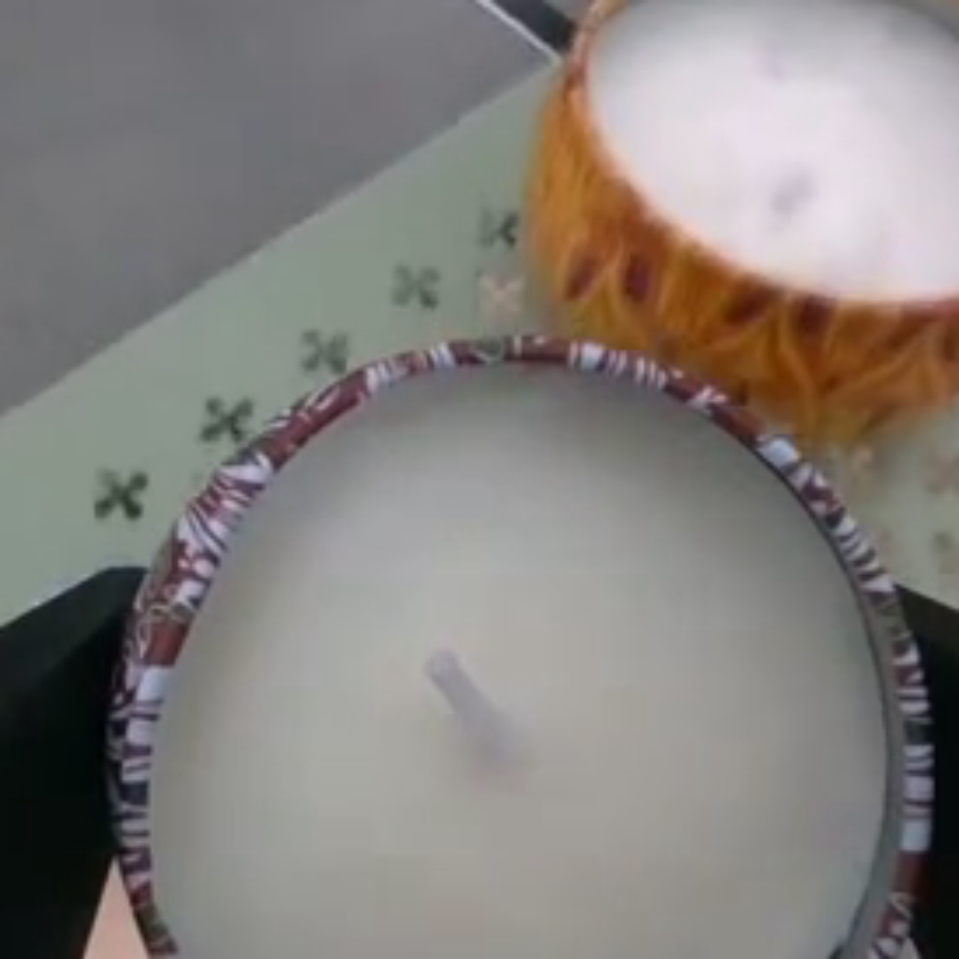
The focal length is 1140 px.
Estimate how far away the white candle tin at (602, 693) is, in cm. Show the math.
Actual size ≈ 6.0 cm
Edge pixels: (113, 693), (925, 693)
Size in the image = 925 - 113 = 812 px
Depth = focal length × actual size / size in the image = 1140 × 6.0 / 812 = 8.4 cm
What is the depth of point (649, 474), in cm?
9.2
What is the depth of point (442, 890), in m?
0.087
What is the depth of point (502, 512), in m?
0.092
